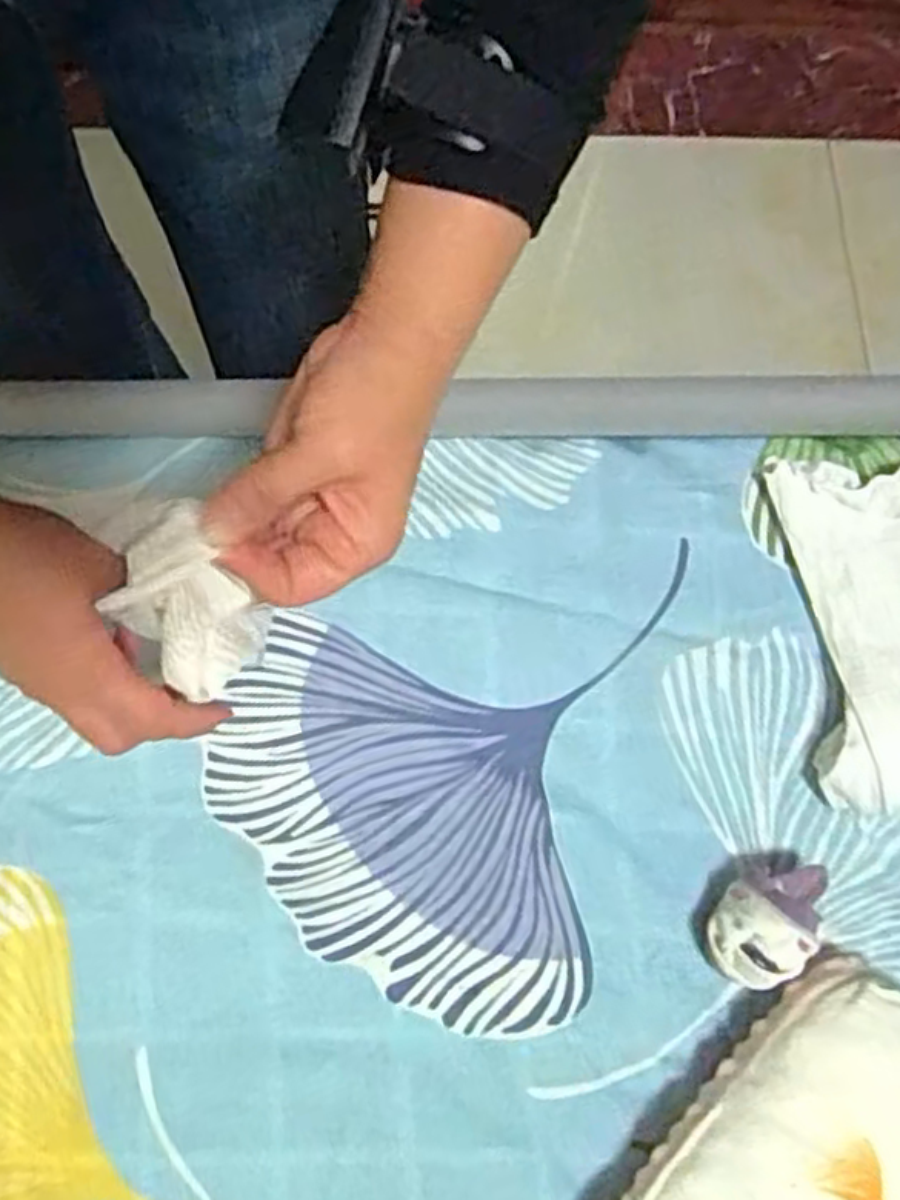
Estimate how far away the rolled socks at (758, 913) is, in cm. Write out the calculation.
Edges: (765, 854), (765, 991)
Real size ≈ 7.3 cm
Apparent size = 991 − 854 = 137 px
Focal length ≈ 990 px
Depth = focal length × real size ÷ apparent size = 990 × 7.3 ÷ 137 = 52.8 cm
